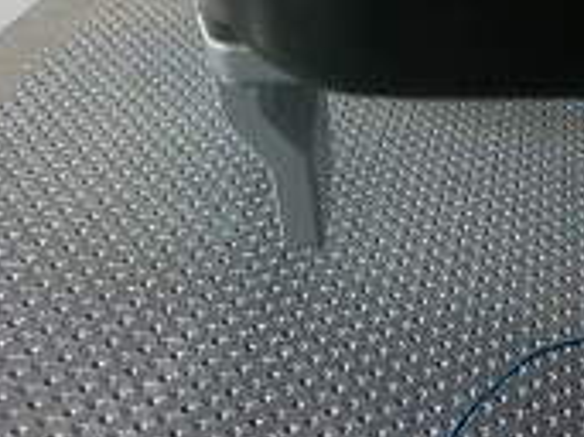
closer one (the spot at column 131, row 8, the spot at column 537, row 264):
The spot at column 537, row 264
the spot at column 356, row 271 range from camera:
0.730 metres
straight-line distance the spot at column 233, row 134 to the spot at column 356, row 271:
0.198 metres
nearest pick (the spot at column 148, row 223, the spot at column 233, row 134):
The spot at column 148, row 223
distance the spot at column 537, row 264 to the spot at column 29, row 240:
0.358 metres
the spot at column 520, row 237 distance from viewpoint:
0.782 metres
